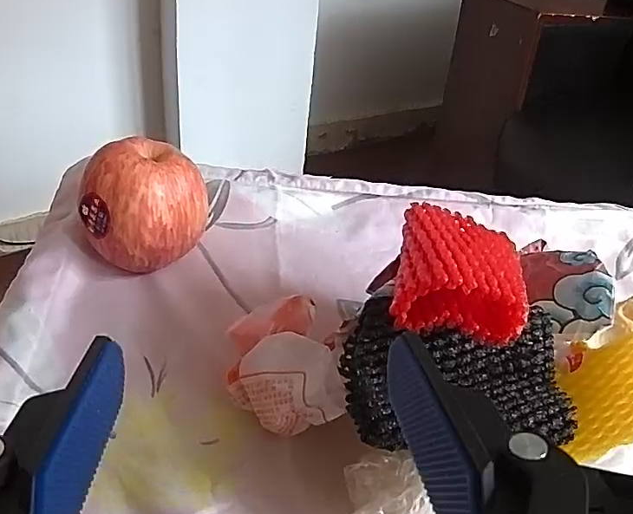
camera depth of point (x=125, y=21) = 85.6 cm.
closer one (point (x=339, y=409), point (x=472, y=146)) = Point (x=339, y=409).
measured distance point (x=472, y=146) to point (x=532, y=337) = 86.7 cm.
measured distance point (x=339, y=409) to point (x=505, y=484) = 16.1 cm.
distance camera to point (x=532, y=337) = 23.5 cm.
point (x=225, y=369) range from camera = 28.1 cm.
camera-nearest of point (x=505, y=484) and point (x=139, y=224) = Point (x=505, y=484).
3D distance between point (x=225, y=369) and point (x=139, y=224) = 9.5 cm.
